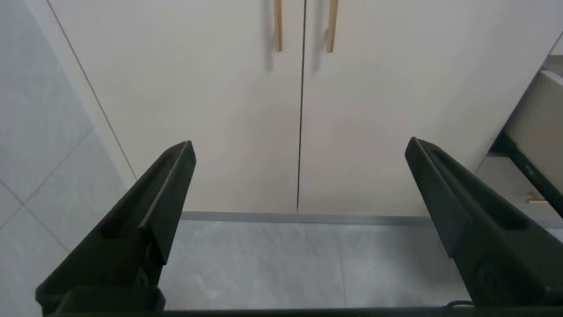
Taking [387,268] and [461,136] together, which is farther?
[387,268]

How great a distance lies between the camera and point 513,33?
0.444m

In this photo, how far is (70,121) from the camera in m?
0.539

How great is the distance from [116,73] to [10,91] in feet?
0.507

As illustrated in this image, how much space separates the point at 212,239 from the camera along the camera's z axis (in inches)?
33.23

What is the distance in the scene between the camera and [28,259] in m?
0.463

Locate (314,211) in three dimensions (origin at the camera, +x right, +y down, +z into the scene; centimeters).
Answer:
(9.0, 12.7, 76.7)

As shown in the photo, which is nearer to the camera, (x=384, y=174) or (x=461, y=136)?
(x=461, y=136)

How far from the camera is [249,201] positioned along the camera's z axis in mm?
747

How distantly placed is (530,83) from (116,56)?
0.751 metres

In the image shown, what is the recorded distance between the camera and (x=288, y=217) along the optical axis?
0.870m

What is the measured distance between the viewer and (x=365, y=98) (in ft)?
1.756

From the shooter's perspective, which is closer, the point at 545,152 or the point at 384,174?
the point at 545,152

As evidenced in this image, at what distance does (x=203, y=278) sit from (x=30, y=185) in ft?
1.498

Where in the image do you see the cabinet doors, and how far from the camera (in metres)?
[307,97], 0.538 metres

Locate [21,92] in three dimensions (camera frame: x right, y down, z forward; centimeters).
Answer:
(-41.7, -11.7, 44.3)

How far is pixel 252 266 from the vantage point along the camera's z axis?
783mm

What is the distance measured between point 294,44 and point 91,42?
35.4 centimetres
